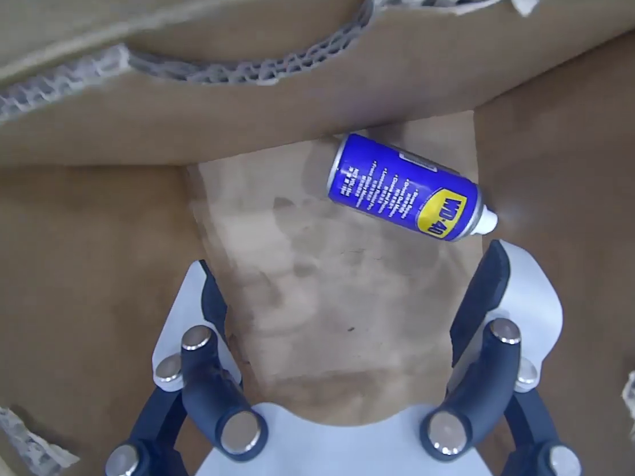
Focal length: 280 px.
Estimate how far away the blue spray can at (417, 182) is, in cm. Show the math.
Real span: about 4.5 cm
Endpoints: (401, 226), (426, 159)
Span in pixels = sqrt((426 - 401)^2 + (226 - 159)^2) = 72 px
Depth = focal length * real span / span in pixels = 280 * 4.5 / 72 = 17.5 cm
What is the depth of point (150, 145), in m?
0.127
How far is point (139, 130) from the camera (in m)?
0.106
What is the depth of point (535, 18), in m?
0.068
